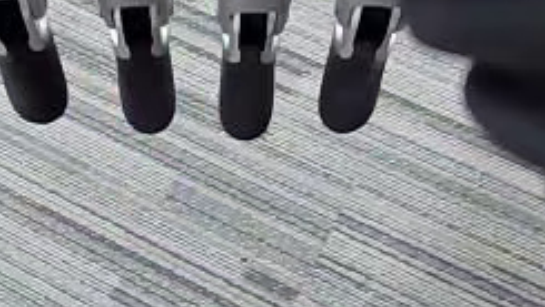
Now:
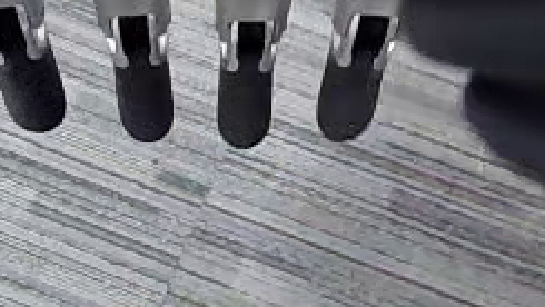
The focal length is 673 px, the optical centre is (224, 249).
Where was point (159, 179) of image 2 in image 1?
[246, 277]
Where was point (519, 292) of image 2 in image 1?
out of view
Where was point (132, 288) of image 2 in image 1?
out of view
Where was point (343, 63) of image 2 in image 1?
on the gripper
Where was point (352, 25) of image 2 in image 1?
on the gripper
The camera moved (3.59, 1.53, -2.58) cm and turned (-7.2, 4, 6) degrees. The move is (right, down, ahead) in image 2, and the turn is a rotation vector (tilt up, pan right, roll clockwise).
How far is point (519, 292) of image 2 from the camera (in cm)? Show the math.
Match in image 1: out of view, so can't triangulate
Depth ≈ 57.8 cm
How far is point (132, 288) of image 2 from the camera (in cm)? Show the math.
Match in image 1: out of view, so can't triangulate
Depth ≈ 57.1 cm
